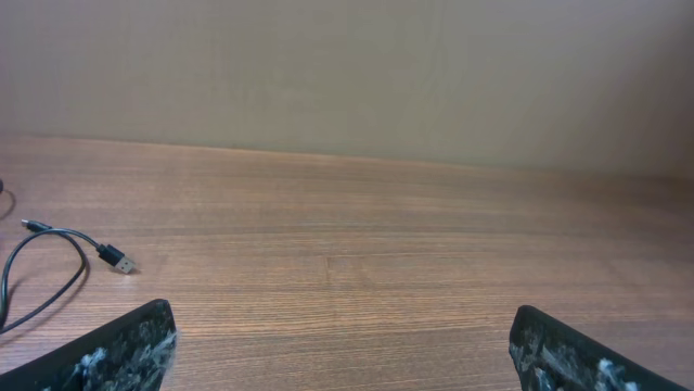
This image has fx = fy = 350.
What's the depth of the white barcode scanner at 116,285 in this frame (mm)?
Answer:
can't see any white barcode scanner
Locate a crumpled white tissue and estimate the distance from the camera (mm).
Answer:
not visible
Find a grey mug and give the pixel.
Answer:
no grey mug visible
